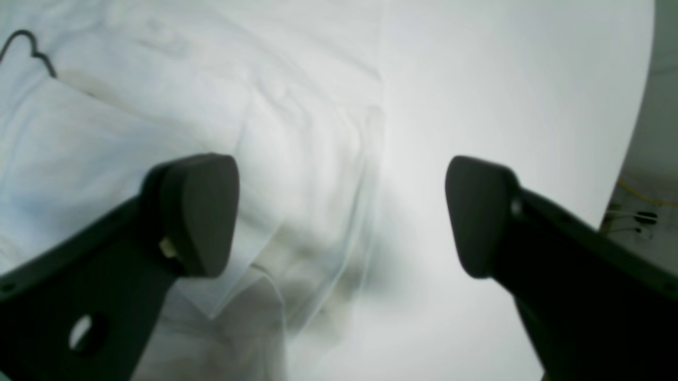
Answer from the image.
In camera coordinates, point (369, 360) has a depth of 22.4 cm.
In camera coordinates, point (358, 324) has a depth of 21.9 cm.
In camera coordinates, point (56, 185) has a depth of 16.1 cm.
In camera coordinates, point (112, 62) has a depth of 17.3 cm.
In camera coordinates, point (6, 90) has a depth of 16.3 cm.
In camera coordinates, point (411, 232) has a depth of 22.2 cm.
